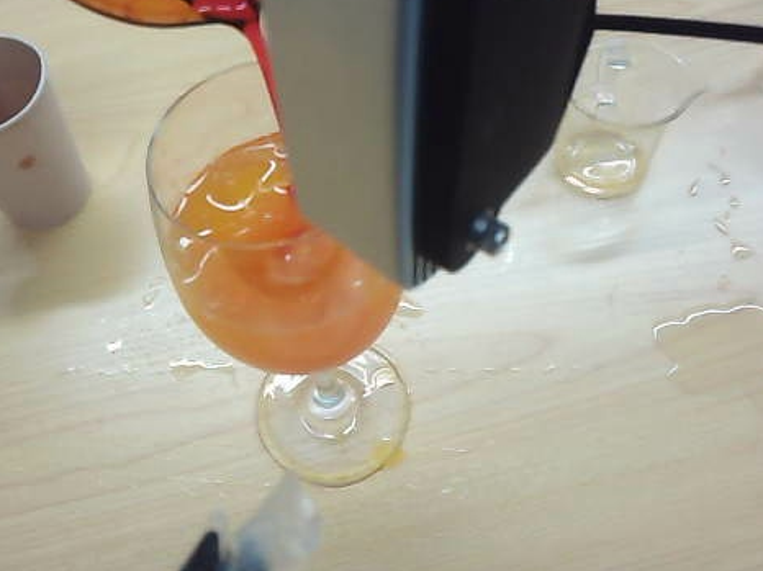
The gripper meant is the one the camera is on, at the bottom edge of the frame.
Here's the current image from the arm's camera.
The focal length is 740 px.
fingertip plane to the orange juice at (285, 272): 11.0 cm.
